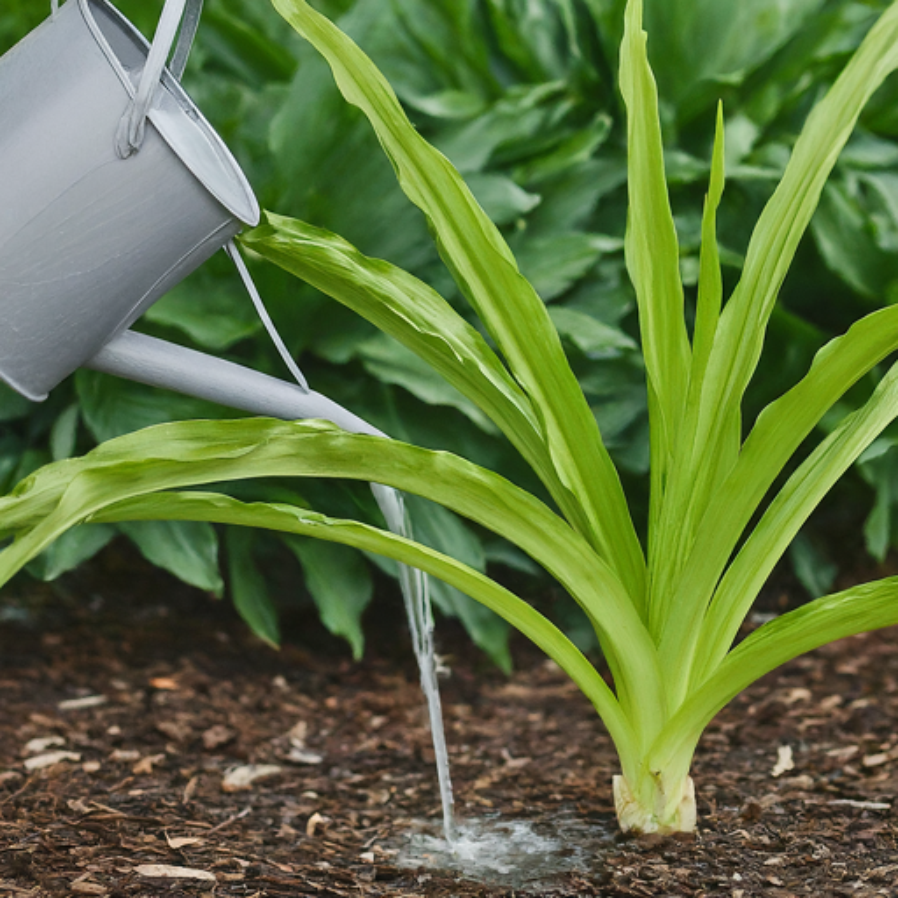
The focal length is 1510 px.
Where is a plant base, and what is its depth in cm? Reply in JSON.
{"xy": [656, 809], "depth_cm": 84.4}
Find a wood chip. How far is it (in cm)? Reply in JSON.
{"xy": [172, 872], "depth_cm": 81.0}
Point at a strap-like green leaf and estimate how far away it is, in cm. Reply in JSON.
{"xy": [393, 551], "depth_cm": 78.9}
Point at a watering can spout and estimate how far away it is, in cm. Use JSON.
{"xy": [218, 379], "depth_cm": 79.6}
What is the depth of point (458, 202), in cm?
81.4
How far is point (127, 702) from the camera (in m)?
1.130
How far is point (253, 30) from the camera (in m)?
1.186
